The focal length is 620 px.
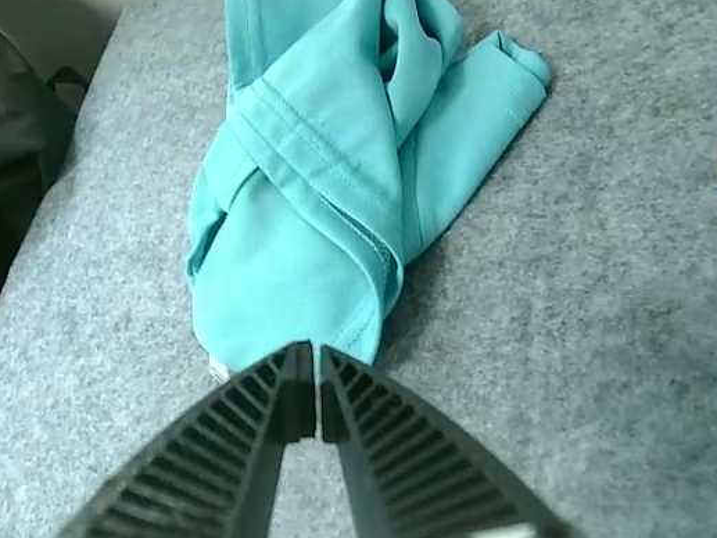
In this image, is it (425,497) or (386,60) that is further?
(386,60)

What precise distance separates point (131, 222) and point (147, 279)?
0.052 meters

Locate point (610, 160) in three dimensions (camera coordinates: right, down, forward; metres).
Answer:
(0.094, -0.041, 0.235)

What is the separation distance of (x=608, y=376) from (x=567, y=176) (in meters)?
0.079

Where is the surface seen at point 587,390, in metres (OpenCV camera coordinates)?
(0.075, 0.040, 0.208)

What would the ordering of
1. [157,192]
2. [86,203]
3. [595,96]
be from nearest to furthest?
[595,96], [157,192], [86,203]

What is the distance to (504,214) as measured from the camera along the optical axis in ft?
0.821

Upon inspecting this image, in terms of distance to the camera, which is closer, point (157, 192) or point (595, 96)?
point (595, 96)

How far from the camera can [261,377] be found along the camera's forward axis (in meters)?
0.123

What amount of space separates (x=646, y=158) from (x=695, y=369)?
0.079 m

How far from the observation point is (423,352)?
0.802 feet

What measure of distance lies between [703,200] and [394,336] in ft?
0.396

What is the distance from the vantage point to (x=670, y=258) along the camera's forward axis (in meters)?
0.211

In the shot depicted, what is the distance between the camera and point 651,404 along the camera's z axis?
0.645 feet

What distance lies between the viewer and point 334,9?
303 millimetres

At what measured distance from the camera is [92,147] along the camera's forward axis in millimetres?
456

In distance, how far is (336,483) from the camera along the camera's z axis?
242 mm

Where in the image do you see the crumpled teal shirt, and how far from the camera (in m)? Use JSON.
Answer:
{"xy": [326, 185], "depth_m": 0.254}
